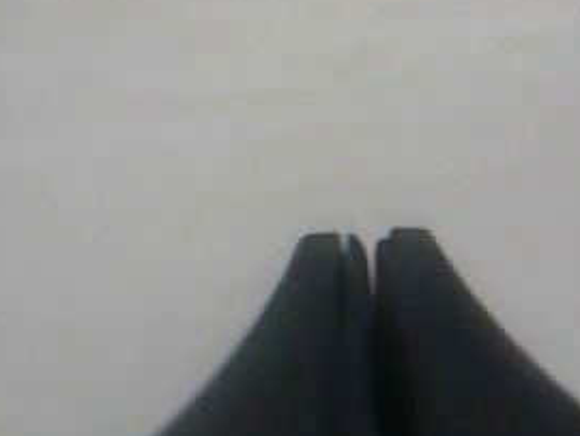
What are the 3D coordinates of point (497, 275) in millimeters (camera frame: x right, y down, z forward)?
(71, 20, 366)

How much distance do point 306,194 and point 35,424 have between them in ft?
0.41

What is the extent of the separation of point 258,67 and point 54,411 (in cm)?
18.7

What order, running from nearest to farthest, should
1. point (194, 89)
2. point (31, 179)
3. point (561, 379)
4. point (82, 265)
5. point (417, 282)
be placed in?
point (417, 282) → point (561, 379) → point (82, 265) → point (31, 179) → point (194, 89)

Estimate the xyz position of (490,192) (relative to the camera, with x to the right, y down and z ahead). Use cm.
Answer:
(7.6, -0.9, 39.7)

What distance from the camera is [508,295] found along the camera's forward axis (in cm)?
35.9

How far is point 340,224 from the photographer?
0.39 meters

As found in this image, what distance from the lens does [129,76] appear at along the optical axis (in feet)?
1.54

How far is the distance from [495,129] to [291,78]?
9.4 cm

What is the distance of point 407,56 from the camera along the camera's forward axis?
46.6 cm

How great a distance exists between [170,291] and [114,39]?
16.5 cm

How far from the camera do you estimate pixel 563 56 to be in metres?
0.46

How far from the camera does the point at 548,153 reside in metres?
0.41

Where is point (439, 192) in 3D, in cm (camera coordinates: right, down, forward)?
(5.6, -0.9, 39.9)

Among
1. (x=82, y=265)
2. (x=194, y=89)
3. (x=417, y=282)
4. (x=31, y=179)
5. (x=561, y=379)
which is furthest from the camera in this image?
(x=194, y=89)

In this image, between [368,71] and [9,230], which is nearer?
[9,230]

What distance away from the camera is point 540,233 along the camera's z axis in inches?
14.95

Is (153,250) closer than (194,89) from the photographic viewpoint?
Yes

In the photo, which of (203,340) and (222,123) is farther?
(222,123)

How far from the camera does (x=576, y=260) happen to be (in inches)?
14.49

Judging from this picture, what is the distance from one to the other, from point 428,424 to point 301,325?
0.063 ft

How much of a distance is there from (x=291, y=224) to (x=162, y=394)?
0.08m

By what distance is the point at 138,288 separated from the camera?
1.225ft
